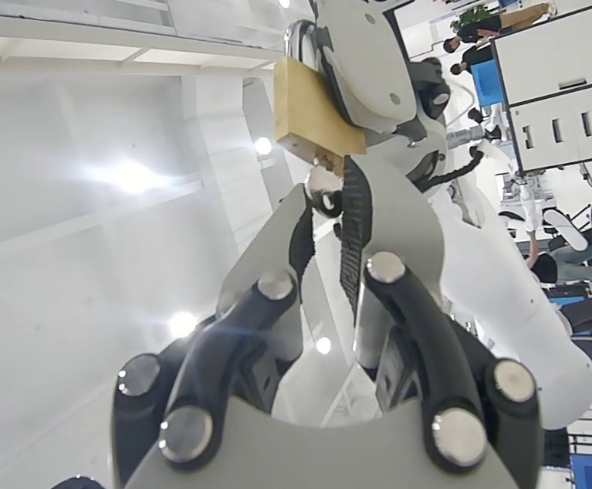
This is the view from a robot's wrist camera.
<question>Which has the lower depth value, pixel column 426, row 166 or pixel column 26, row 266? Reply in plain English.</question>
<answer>Pixel column 426, row 166, I think.</answer>
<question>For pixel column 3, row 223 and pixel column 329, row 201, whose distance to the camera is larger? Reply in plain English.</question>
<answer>That's pixel column 3, row 223.</answer>
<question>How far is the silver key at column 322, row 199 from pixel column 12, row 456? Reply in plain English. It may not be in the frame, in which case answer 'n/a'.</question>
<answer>~2.85 metres</answer>
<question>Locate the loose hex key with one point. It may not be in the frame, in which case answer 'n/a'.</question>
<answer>n/a</answer>
